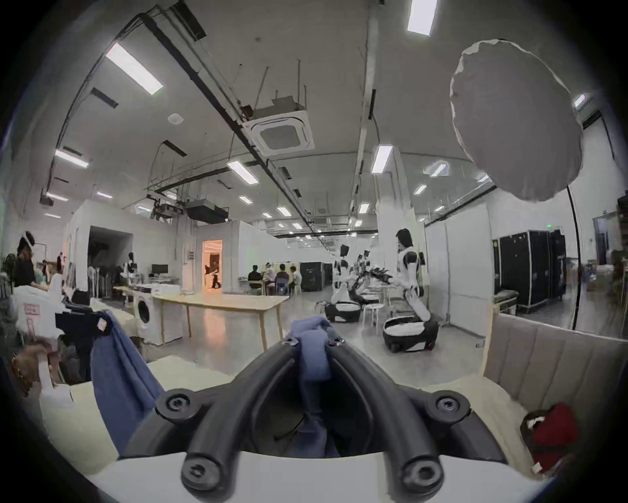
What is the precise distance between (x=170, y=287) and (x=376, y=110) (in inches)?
235.94

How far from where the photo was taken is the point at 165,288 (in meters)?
2.057

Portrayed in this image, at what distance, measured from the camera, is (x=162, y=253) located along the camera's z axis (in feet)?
19.197

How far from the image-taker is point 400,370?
1.530 metres

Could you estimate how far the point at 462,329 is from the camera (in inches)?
80.94

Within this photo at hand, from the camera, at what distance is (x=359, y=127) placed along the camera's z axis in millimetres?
4600

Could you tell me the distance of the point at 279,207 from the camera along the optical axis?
24.422ft

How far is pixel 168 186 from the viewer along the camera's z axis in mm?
4406

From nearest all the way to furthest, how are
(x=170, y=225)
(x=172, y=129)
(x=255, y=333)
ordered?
(x=255, y=333)
(x=172, y=129)
(x=170, y=225)

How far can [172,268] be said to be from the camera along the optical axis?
6.311 m

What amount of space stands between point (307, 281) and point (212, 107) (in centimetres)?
730.2

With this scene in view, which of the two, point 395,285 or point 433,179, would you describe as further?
point 433,179

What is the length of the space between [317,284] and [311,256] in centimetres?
135.8

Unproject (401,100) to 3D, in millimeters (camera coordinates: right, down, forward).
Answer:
(2227, -3866, 3357)

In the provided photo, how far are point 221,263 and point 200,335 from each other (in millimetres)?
4721

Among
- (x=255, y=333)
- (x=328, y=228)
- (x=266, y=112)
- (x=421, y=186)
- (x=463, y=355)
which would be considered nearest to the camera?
(x=463, y=355)

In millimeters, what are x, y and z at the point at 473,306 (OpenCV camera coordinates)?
(2207, 759, 1878)

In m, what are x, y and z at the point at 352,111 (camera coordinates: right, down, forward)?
(1.017, -3.740, 3.993)

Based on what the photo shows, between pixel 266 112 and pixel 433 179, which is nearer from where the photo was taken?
pixel 266 112

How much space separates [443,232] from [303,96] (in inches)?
171.37

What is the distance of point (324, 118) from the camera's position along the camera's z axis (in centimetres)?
430.4

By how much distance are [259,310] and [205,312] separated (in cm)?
376.2
